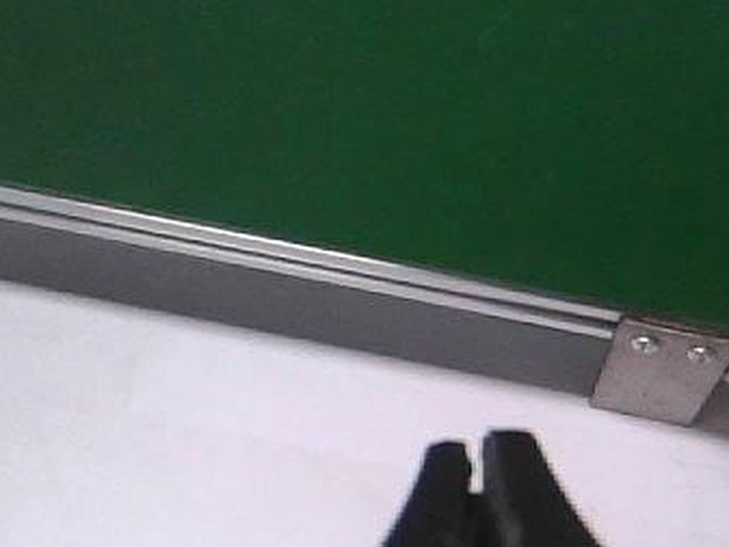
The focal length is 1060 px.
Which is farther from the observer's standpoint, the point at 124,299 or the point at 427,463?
the point at 124,299

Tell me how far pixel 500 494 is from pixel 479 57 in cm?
24.4

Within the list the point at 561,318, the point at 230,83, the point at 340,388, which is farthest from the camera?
the point at 340,388

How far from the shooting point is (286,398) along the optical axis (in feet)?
1.160

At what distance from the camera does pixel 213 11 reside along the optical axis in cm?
33.6

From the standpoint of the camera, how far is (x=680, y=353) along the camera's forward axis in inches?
11.50

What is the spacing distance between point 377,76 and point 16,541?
0.177m

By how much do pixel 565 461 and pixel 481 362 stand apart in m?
0.041

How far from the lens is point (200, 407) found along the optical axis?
0.354 metres

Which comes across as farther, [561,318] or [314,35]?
[314,35]

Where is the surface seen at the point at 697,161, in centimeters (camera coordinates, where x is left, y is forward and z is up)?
(-9.8, 30.4, 3.3)

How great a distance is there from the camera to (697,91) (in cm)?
31.5

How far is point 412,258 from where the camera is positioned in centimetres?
29.5

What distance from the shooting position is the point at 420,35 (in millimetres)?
328

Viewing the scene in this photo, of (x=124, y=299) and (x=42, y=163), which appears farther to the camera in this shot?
(x=124, y=299)

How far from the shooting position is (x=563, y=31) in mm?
327

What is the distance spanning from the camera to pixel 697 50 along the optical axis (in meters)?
0.321

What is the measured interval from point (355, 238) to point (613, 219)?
0.073 m

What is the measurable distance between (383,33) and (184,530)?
164 mm

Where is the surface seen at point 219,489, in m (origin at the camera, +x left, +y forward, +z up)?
(0.045, 0.342, -0.067)

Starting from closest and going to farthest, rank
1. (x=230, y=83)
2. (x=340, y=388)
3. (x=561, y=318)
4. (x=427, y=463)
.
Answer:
(x=427, y=463)
(x=561, y=318)
(x=230, y=83)
(x=340, y=388)

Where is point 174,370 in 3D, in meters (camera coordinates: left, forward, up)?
(0.062, 0.360, -0.032)
